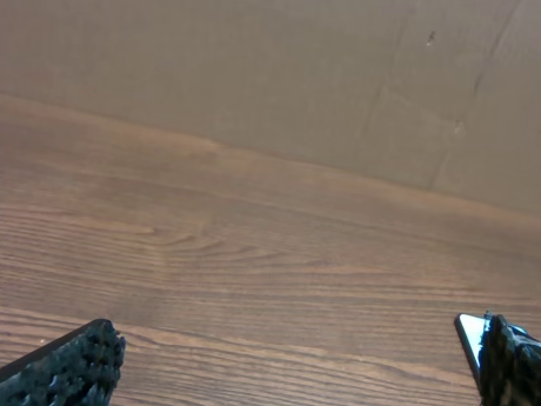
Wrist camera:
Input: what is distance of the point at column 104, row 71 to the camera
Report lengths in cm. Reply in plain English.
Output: From the lens, the point at column 104, row 71 is about 57.7 centimeters away.
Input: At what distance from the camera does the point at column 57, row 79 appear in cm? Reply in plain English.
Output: The range from the camera to the point at column 57, row 79 is 58.7 centimeters.
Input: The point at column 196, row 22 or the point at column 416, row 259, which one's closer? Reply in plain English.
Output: Of the point at column 416, row 259 and the point at column 196, row 22, the camera is closer to the point at column 416, row 259.
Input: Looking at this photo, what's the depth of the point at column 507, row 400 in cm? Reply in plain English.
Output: The point at column 507, row 400 appears at a camera distance of 8.0 centimeters.
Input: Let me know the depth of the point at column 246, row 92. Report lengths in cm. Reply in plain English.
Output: From the viewpoint of this photo, the point at column 246, row 92 is 58.3 centimeters away.
